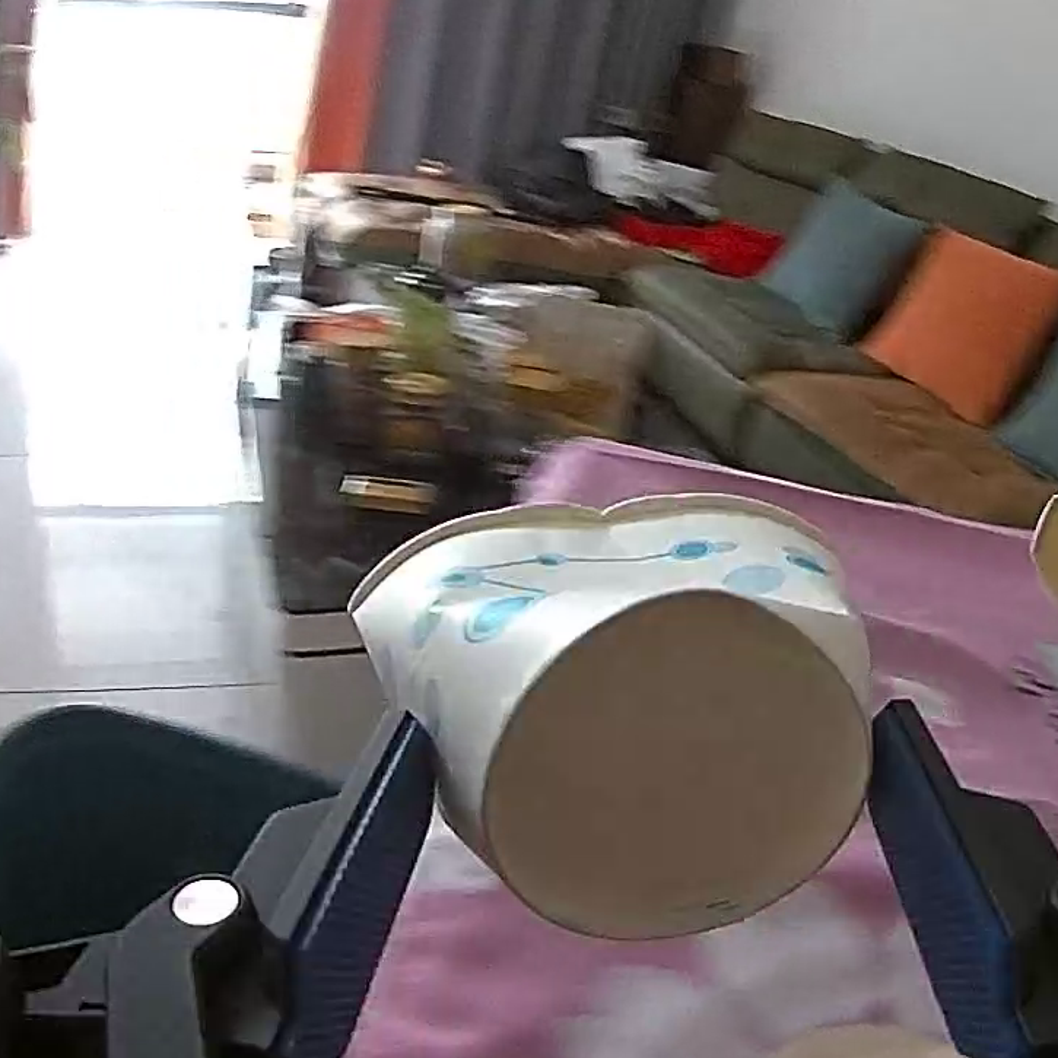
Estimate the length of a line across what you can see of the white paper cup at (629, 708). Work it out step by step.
Actual span ≈ 5.6 cm
Edges: (437, 779), (859, 624)
Apparent span = √((859 - 437)² + (779 - 624)²) = 450 px
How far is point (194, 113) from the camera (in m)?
3.244
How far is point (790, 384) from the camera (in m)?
1.855
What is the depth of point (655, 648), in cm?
10.1
